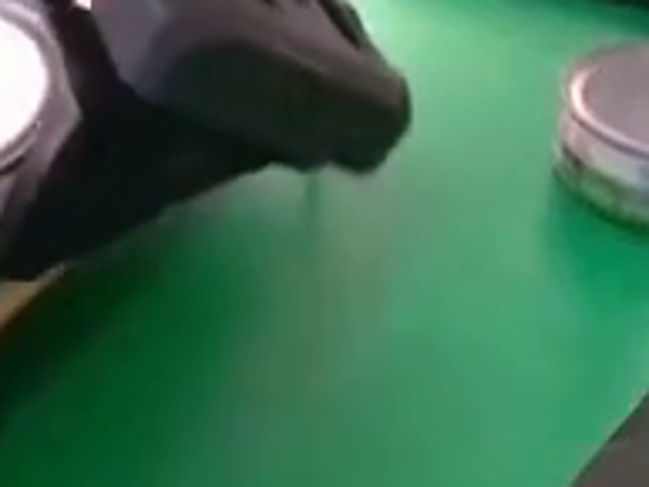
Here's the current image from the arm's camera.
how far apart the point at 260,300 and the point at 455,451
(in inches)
about 3.3 inches
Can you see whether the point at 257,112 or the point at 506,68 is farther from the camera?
the point at 506,68
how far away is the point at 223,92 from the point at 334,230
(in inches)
about 6.7 inches
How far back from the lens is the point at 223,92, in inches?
about 7.9 inches
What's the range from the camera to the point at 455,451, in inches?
about 11.3 inches
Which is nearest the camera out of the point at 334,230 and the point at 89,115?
the point at 89,115
